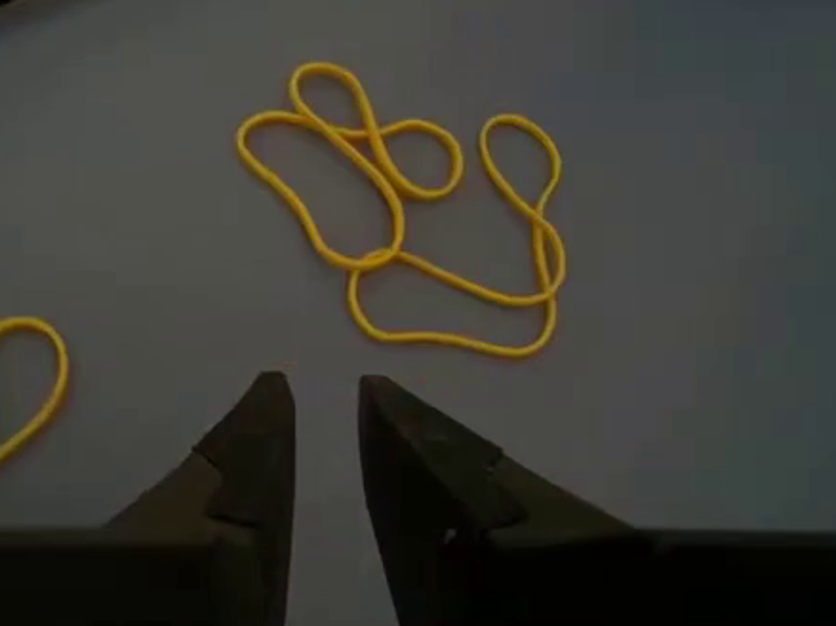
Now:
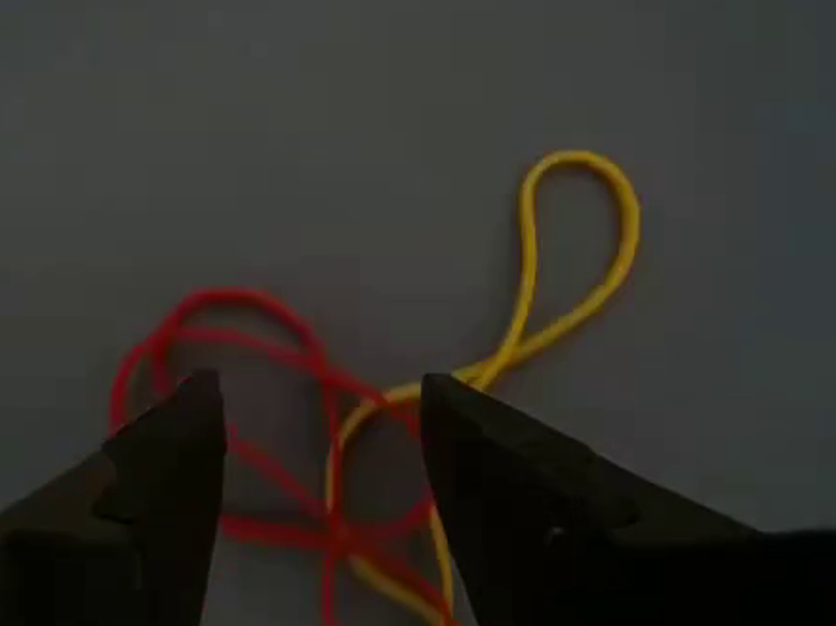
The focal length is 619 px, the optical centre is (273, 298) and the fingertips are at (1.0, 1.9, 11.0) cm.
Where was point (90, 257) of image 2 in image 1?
out of view
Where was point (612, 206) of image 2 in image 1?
[53, 354]
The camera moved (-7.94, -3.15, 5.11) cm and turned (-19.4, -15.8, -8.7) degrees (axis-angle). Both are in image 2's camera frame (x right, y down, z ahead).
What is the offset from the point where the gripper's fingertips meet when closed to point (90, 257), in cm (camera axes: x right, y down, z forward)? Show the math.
Same point in image 1: out of view, so can't triangulate
Depth: about 12.5 cm
Right of the camera = (x - centre x) * depth / focal length = (90 - 273) * 12.5 / 619 = -3.7 cm
Down from the camera = (y - centre y) * depth / focal length = (257 - 298) * 12.5 / 619 = -0.8 cm
From the fingertips = (right, down, depth) - fingertips = (-3.7, -0.8, 12.5) - (1.0, 1.9, 11.0) = (-4.7, -2.7, 1.5) cm
Between the fingers? no
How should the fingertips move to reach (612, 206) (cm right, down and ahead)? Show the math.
Same point in image 1: (53, 354)
Lens distortion: small
Without the rotation = (53, 354) rotated by (19.4, 15.8, 8.7) degrees = (239, 123)
Shift in x = 239 - 612 = -373 px
Pixels from centre = 239 - 273 = -34 px
Depth = (focal length * move right - pixels from centre * move ahead) / shift = (619 * (-7.94) - (-34) * 5.11) / (-373) = (-4914.86 - (-173.74)) / (-373) = -4741.12 / (-373) = 12.7 cm
Right of the camera = (x - centre x) * depth / focal length = (612 - 273) * 12.7 / 619 = 7.0 cm
Down from the camera = (y - centre y) * depth / focal length = (206 - 298) * 12.7 / 619 = -1.9 cm
From the fingertips = (right, down, depth) - fingertips = (7.0, -1.9, 12.7) - (1.0, 1.9, 11.0) = (6.0, -3.8, 1.7) cm
Between the fingers? no
